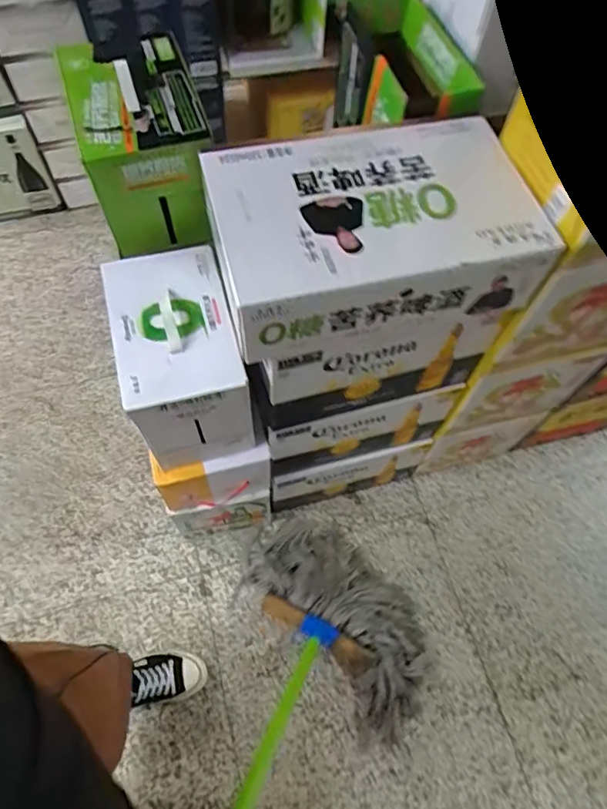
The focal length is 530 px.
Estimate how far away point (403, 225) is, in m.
0.66
